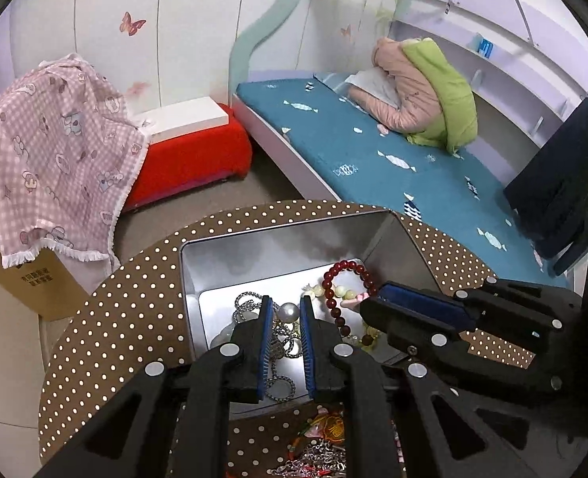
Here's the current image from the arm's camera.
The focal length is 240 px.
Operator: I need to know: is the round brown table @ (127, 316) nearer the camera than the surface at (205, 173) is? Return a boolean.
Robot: True
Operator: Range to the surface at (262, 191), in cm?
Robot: 125.8
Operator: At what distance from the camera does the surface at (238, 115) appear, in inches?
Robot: 44.8
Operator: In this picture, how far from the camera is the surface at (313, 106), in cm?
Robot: 104.8
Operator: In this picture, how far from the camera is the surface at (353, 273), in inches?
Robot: 8.1
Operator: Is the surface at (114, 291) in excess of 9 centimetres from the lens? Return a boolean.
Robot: True
